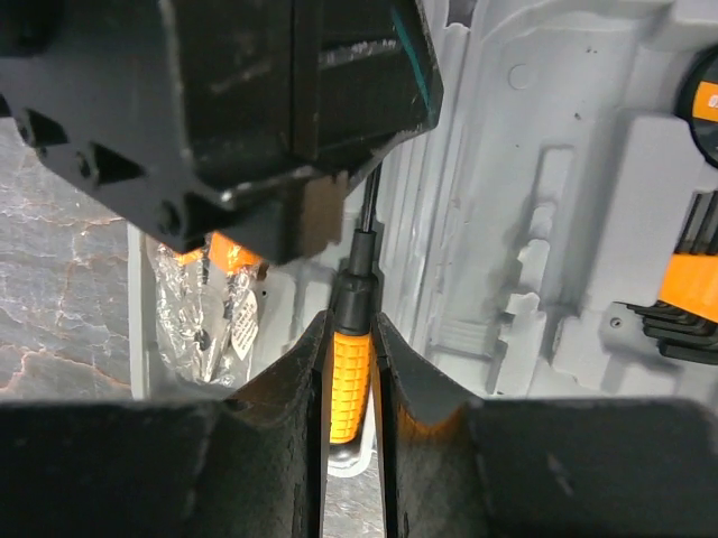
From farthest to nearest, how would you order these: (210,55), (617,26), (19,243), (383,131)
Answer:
1. (19,243)
2. (617,26)
3. (383,131)
4. (210,55)

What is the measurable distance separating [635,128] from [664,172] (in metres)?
0.017

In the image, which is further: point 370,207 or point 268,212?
point 370,207

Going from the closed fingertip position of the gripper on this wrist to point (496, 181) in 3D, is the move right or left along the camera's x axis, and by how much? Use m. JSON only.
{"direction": "right", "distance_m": 0.055}

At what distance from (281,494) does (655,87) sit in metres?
0.169

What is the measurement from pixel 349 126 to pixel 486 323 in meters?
0.110

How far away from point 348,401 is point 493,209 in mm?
99

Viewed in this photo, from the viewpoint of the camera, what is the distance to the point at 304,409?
0.073m

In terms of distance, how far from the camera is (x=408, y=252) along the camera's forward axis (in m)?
0.171

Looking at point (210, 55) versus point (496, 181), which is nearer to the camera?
point (210, 55)

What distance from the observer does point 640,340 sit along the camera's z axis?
0.160 meters

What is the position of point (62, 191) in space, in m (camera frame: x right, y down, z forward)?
(-0.150, -0.041, 0.222)

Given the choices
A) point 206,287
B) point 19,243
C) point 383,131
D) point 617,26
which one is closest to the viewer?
point 383,131

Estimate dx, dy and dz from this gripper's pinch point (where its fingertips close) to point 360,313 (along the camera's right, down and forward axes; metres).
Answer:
(0.004, 0.000, 0.027)

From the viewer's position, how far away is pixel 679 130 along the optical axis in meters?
0.139

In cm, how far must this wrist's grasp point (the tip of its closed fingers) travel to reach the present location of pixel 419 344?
4.7

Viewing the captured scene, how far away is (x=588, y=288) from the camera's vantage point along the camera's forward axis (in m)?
0.159

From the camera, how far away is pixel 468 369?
18.3cm

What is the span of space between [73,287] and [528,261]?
22.9 centimetres

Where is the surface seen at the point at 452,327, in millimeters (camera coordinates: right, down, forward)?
(39, 24, 181)

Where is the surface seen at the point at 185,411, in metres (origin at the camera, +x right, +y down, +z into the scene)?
(-0.013, 0.011, 0.034)

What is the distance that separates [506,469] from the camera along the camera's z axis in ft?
0.104

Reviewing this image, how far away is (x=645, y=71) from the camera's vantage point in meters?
0.147

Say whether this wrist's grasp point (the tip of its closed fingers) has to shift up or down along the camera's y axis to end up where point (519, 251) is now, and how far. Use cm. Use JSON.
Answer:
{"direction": "up", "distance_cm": 2.5}

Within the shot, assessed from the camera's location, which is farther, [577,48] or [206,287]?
[206,287]

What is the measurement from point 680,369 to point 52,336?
0.305 metres

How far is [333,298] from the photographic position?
186 mm
